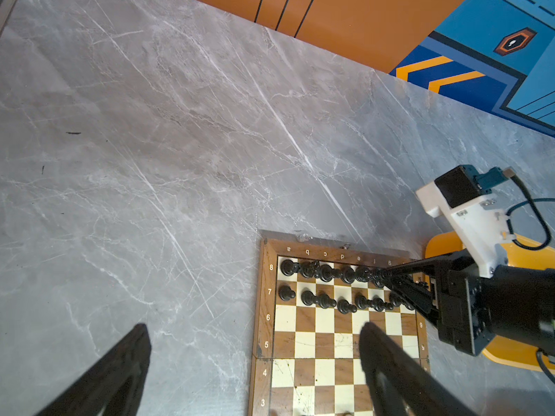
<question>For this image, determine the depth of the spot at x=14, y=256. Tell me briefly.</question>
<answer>The distance from the camera to the spot at x=14, y=256 is 200 millimeters.</answer>
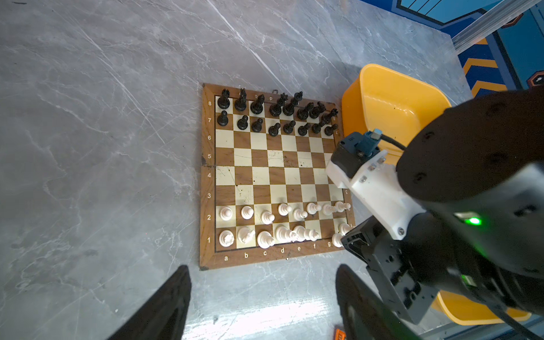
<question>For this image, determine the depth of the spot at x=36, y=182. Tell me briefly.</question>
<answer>The distance from the camera to the spot at x=36, y=182 is 202 millimeters.</answer>
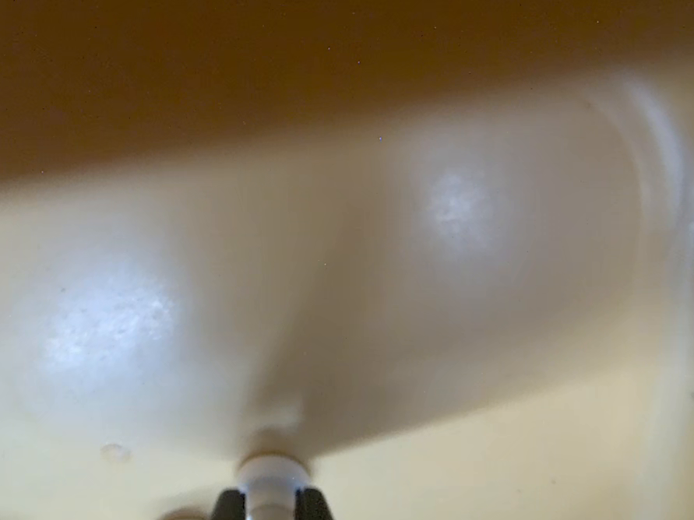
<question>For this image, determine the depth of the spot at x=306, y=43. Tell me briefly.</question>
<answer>The distance from the camera to the spot at x=306, y=43 is 72 millimeters.</answer>
